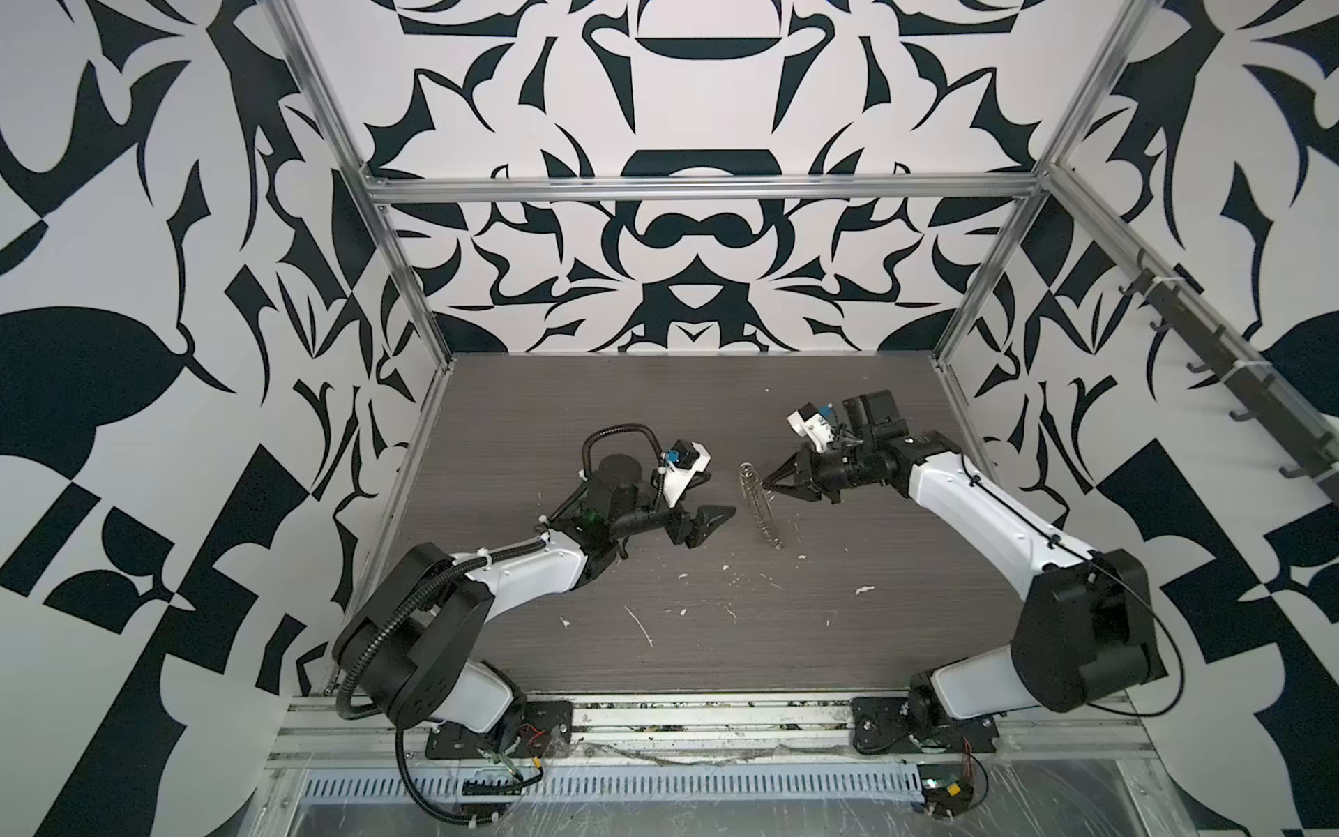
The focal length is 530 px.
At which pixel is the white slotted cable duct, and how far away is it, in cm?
(830, 780), 72.2 cm
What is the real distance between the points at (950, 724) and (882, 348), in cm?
84.0
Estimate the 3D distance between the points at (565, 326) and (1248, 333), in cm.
110.1
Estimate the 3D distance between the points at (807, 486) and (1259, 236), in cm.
59.0
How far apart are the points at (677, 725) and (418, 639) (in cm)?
47.5
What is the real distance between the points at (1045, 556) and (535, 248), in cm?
94.9
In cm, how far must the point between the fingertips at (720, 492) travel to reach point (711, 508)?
7.0
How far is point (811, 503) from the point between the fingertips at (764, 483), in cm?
7.7
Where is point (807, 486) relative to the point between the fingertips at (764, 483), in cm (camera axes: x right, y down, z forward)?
4.2, -0.9, -9.3
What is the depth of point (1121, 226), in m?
0.781
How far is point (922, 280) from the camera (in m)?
1.138
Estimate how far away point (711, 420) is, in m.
1.115
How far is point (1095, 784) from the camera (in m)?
0.716
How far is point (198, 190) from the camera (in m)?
0.629
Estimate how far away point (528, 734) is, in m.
0.747
